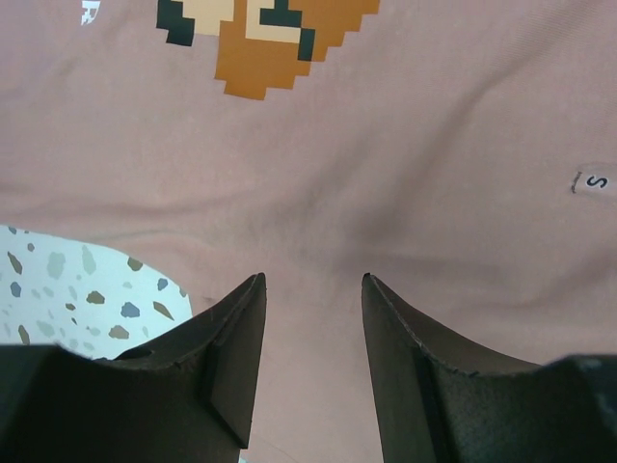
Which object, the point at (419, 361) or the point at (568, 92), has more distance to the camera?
The point at (568, 92).
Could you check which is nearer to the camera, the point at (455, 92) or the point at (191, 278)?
The point at (455, 92).
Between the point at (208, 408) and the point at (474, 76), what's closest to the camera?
The point at (208, 408).
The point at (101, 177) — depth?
Around 23.8 cm.
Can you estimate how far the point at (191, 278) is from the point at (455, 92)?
Around 16.8 cm.
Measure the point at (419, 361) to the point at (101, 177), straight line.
Around 23.7 cm.
